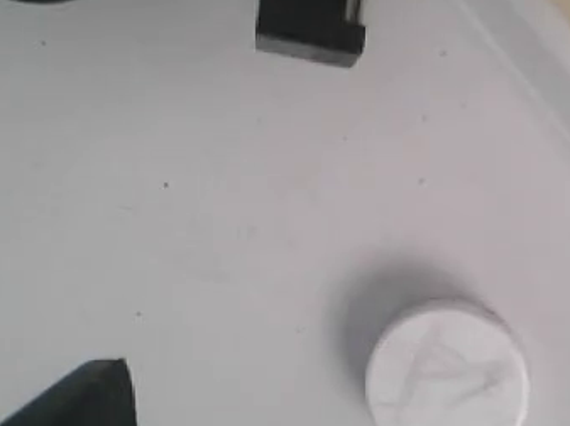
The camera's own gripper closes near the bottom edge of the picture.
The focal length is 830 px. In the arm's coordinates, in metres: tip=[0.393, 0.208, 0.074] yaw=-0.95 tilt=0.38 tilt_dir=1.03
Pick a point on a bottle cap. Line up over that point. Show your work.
Bottle cap: at (445, 384)
Where the gripper would land: (453, 322)
Offset right in the image ≈ -0.001 m
Offset up in the image ≈ -0.015 m
Image right, in the arm's axes = (cos(yaw), sin(yaw)) = (cos(-0.95), sin(-0.95)) = (0.582, -0.813)
Image up, in the arm's axes = (-sin(yaw), cos(yaw)) = (0.813, 0.582)
Move = offset right · image right + offset up · image up = -0.001 · (0.582, -0.813) + (-0.015) · (0.813, 0.582) = (-0.013, -0.008) m
New position = tip + move = (0.393, 0.208) + (-0.013, -0.008) = (0.380, 0.200) m
Distance to move = √((-0.013)² + (-0.008)²) = 0.015 m
Lined up before moving (within 0.02 m)? 0.015 < 0.02, so yes
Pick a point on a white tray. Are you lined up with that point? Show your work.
White tray: at (183, 234)
Where the gripper would land: (453, 322)
Offset right in the image ≈ -0.072 m
Offset up in the image ≈ 0.018 m
Image right, in the arm's axes = (cos(yaw), sin(yaw)) = (cos(-0.95), sin(-0.95)) = (0.582, -0.813)
Image up, in the arm's axes = (-sin(yaw), cos(yaw)) = (0.813, 0.582)
Move = offset right · image right + offset up · image up = -0.072 · (0.582, -0.813) + 0.018 · (0.813, 0.582) = (-0.027, 0.069) m
New position = tip + move = (0.393, 0.208) + (-0.027, 0.069) = (0.366, 0.277) m
Distance to move = √((-0.027)² + 0.069²) = 0.074 m
Lined up (within 0.02 m)? 0.074 ≥ 0.02, so no
